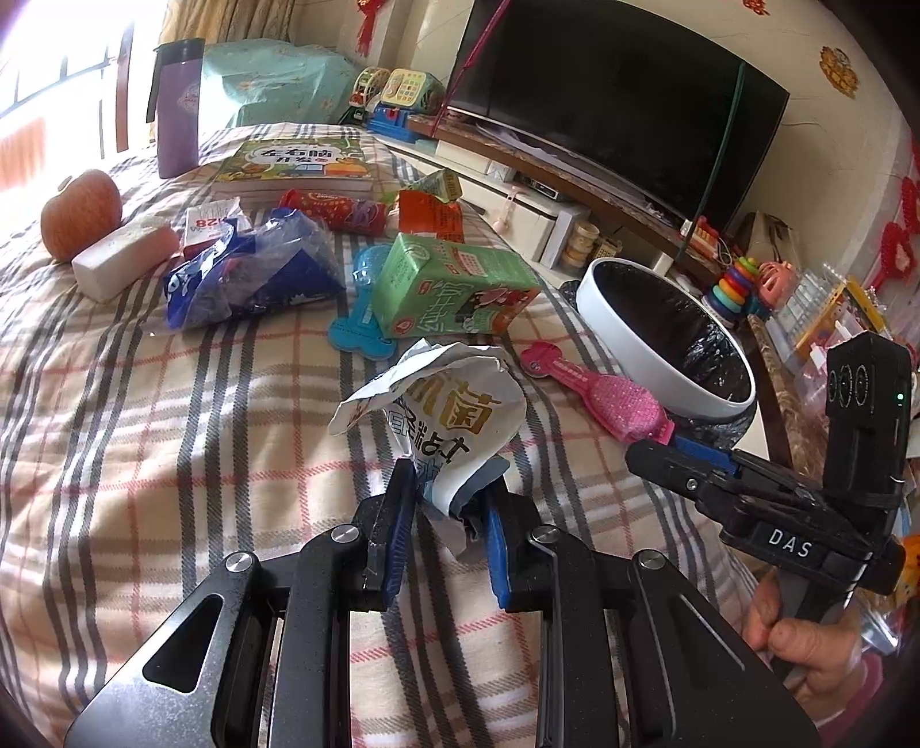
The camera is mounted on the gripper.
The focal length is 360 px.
<question>Can I get the width of the green carton?</question>
<answer>Close to 0.050 meters.</answer>
<question>The green carton and the television: which of them is farther from the lens?</question>
<answer>The television is more distant.</answer>
